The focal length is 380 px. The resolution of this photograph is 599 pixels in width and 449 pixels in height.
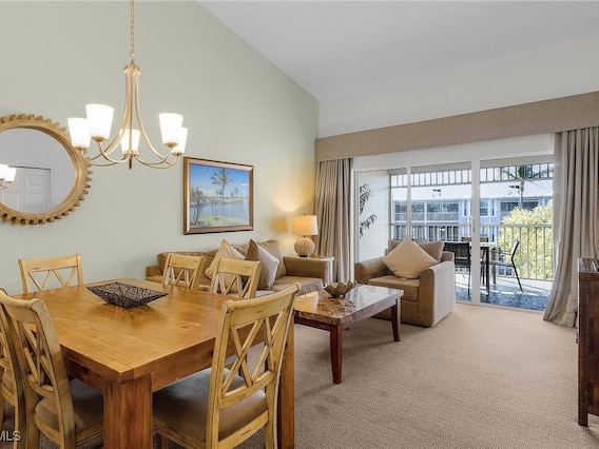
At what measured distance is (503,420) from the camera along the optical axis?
2236 millimetres

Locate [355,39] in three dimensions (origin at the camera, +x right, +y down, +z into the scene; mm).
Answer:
(649, -2141, 4417)

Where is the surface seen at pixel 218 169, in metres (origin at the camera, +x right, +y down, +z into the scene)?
(-0.95, -0.65, 4.43)

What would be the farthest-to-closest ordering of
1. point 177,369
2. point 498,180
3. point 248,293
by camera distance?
point 498,180 → point 248,293 → point 177,369

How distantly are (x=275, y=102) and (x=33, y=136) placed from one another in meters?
3.11

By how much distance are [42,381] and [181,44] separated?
3.61 meters

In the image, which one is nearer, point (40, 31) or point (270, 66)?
point (40, 31)

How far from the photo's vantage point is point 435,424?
2.18m

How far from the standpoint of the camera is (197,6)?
13.6ft

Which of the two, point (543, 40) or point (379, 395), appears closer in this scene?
point (379, 395)

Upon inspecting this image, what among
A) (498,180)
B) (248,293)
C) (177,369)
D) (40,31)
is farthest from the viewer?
(498,180)

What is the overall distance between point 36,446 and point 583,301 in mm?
2782

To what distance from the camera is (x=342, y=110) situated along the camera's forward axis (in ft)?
19.2

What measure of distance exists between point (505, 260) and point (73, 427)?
516cm

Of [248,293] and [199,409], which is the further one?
[248,293]

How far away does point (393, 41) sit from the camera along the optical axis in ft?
14.5

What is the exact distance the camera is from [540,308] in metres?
4.67

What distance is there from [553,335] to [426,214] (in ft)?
7.07

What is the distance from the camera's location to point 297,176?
224 inches

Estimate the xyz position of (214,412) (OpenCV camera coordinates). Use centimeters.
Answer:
(-30, 66, 131)

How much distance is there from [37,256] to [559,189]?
5.16 meters

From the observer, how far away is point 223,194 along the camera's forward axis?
14.8 ft

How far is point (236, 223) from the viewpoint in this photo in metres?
4.69
